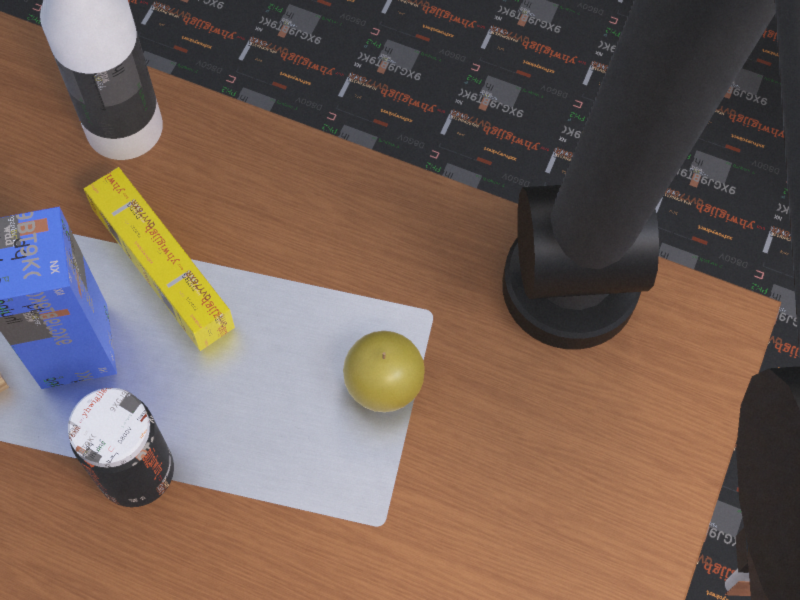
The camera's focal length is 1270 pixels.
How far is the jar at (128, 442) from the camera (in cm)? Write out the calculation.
Physical size ≈ 6.4 cm
Edge pixels: (85, 469), (156, 426)
Apparent size = √((156 − 85)² + (469 − 426)²) = 83 px
Distance from the camera = focal length × physical size / apparent size = 1270 × 6.4 / 83 = 97.9 cm
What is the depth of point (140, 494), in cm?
107.4
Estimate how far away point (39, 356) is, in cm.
108.5
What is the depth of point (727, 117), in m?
2.12
